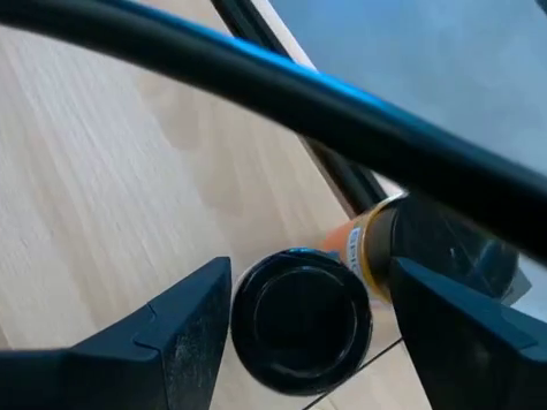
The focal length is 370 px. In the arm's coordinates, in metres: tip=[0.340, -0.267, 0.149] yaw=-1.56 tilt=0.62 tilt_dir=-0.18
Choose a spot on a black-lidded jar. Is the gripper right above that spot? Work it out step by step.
Black-lidded jar: at (303, 319)
Spot straight below the gripper: (309, 274)
Gap right in the picture ≈ -0.001 m
Gap up in the picture ≈ -0.013 m
Picture right, in the arm's axes = (cos(yaw), sin(yaw)) = (cos(-1.56), sin(-1.56)) = (0.011, -1.000)
Picture up, in the arm's axes = (-sin(yaw), cos(yaw)) = (1.000, 0.011)
Move = gap right × picture right + gap up × picture up = -0.001 × (0.011, -1.000) + (-0.013) × (1.000, 0.011) = (-0.013, 0.001) m
New position = tip + move = (0.340, -0.267) + (-0.013, 0.001) = (0.327, -0.266) m
Distance to move = √((-0.013)² + 0.001²) = 0.013 m
Lined up (within 0.02 m)? 0.013 < 0.02, so yes
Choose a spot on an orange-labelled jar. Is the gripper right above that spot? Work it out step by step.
Orange-labelled jar: at (364, 249)
Spot straight below the gripper: (309, 274)
Gap right in the picture ≈ 0.023 m
Gap up in the picture ≈ 0.010 m
Picture right, in the arm's axes = (cos(yaw), sin(yaw)) = (cos(-1.56), sin(-1.56)) = (0.011, -1.000)
Picture up, in the arm's axes = (-sin(yaw), cos(yaw)) = (1.000, 0.011)
Move = gap right × picture right + gap up × picture up = 0.023 × (0.011, -1.000) + 0.010 × (1.000, 0.011) = (0.010, -0.023) m
New position = tip + move = (0.340, -0.267) + (0.010, -0.023) = (0.350, -0.290) m
Distance to move = √(0.010² + (-0.023)²) = 0.025 m
Lined up (within 0.02 m)? 0.025 ≥ 0.02, so no
